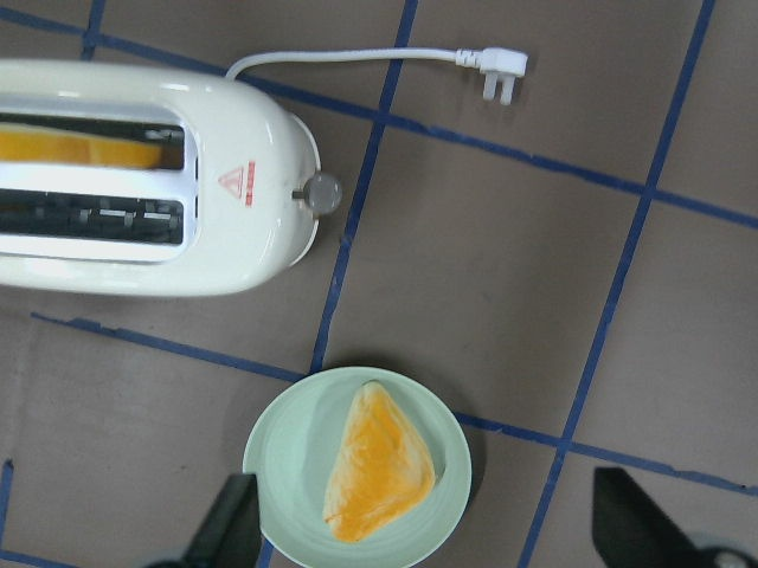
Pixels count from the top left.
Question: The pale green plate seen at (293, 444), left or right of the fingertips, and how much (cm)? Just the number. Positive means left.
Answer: +9.2

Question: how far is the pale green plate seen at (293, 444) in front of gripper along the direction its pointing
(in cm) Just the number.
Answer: 30.8

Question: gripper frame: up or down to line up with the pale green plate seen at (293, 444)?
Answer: down

